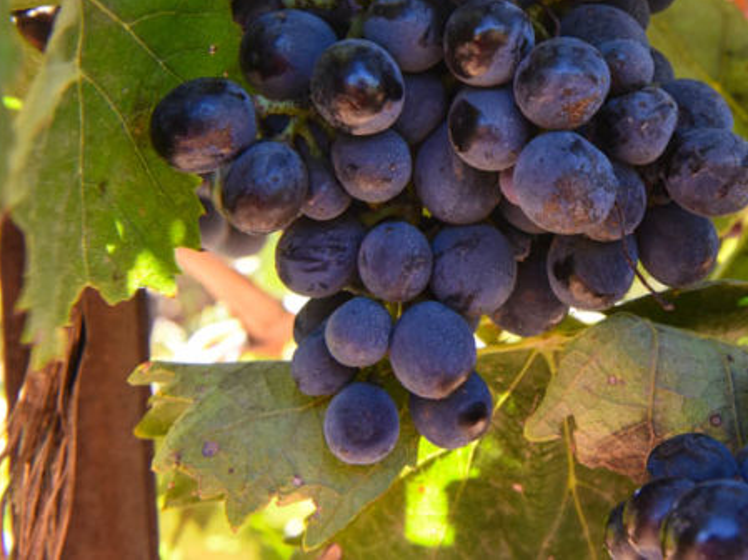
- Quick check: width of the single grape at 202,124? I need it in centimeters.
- 1.7 cm
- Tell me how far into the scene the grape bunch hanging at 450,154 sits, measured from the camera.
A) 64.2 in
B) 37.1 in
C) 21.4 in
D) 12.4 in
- D) 12.4 in
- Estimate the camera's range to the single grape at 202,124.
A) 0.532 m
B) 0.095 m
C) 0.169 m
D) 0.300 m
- D) 0.300 m
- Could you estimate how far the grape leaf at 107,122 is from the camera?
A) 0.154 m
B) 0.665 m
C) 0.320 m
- C) 0.320 m
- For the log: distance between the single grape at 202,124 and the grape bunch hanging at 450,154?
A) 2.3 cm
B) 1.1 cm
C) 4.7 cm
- C) 4.7 cm
